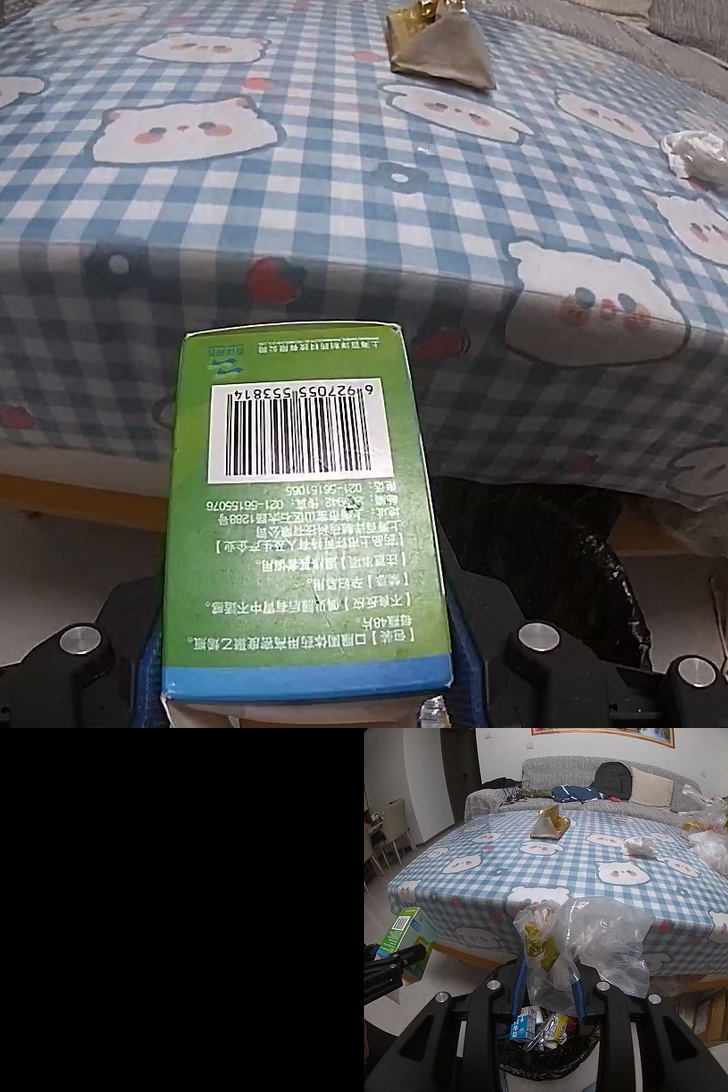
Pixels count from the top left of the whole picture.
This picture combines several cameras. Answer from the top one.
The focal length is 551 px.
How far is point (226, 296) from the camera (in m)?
0.223
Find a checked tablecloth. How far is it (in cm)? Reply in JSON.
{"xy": [224, 195], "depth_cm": 23.3}
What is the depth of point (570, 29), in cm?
87.2
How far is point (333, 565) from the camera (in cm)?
8.7
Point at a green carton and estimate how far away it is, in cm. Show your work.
Location: (299, 507)
Opposite edges: (168, 516), (433, 512)
Apparent size = sqrt((433 - 168)^2 + (516 - 512)^2) = 265 px
Real size: about 4.6 cm
Distance from the camera = focal length * real size / apparent size = 551 * 4.6 / 265 = 9.6 cm
